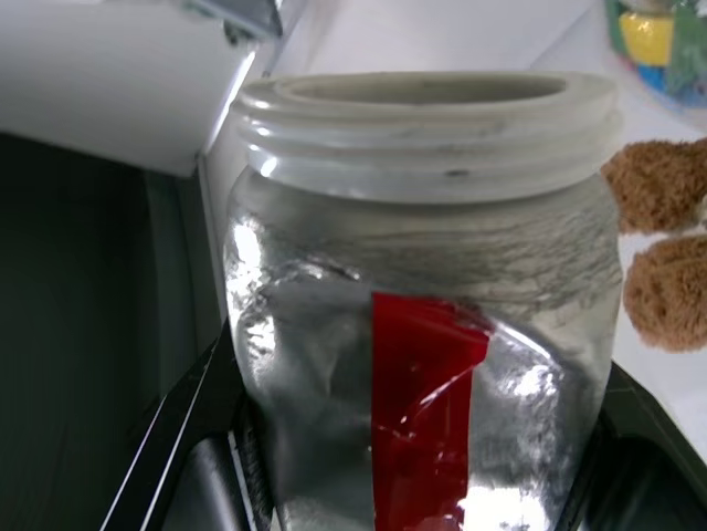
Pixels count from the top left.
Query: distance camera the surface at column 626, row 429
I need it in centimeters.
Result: about 6.0 cm
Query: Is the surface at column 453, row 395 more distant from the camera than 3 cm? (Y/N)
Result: Y
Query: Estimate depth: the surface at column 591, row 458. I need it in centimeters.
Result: about 6.4 cm
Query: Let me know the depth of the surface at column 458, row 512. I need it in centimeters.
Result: about 6.2 cm
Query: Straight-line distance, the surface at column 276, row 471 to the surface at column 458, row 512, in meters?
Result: about 0.027 m
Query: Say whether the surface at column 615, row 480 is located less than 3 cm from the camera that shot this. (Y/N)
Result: N
